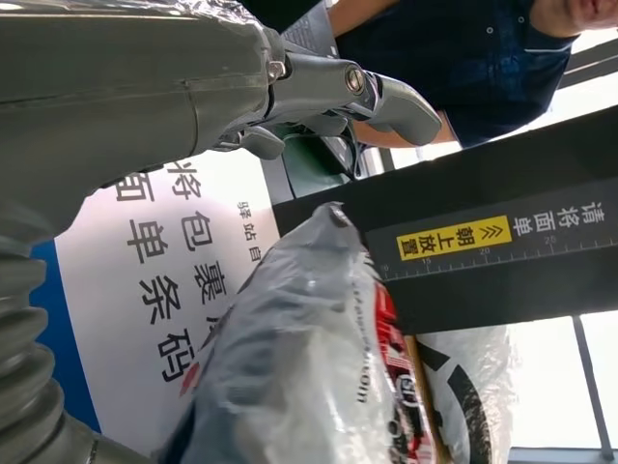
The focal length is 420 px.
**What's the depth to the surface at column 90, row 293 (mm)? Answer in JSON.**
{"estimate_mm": 226}

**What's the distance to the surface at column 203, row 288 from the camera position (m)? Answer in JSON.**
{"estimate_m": 0.298}

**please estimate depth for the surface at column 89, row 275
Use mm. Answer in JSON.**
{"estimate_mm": 228}

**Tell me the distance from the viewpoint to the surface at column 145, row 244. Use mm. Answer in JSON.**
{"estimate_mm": 263}

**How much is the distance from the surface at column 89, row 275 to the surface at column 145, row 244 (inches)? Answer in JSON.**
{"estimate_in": 1.6}

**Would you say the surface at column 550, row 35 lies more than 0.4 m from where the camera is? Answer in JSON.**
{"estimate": true}

